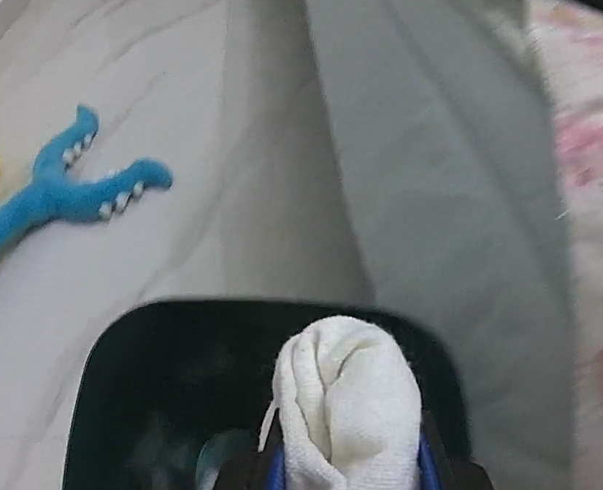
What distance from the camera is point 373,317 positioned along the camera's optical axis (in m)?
0.256

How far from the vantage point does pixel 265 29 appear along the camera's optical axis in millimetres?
963

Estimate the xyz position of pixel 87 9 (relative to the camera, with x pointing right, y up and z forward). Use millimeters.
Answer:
(-623, 692, 1056)

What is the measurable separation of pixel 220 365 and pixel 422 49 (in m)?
0.266

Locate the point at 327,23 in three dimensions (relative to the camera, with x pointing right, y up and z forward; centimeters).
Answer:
(2.5, 27.5, 50.5)

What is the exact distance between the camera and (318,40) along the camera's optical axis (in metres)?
0.544

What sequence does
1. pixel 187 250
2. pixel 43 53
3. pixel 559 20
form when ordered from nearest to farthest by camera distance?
pixel 559 20 → pixel 187 250 → pixel 43 53

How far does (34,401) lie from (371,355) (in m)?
0.538

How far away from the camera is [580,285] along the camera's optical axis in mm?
142

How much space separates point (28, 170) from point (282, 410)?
0.783 m

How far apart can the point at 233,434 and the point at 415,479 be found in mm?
419

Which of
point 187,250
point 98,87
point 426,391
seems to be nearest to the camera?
point 426,391

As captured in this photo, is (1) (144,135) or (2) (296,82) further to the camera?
(2) (296,82)

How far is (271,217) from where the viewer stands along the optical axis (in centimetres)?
64.9

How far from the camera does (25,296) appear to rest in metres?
0.555

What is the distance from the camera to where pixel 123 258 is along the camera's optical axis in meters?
0.598

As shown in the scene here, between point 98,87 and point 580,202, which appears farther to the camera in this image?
point 98,87

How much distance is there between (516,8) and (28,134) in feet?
2.789

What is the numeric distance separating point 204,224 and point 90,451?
44.3 cm

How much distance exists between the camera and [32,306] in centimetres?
54.7

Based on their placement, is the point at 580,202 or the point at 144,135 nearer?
the point at 580,202

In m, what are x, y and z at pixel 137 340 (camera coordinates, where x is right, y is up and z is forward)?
(-0.101, -0.055, 0.258)

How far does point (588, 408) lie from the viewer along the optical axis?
0.129m
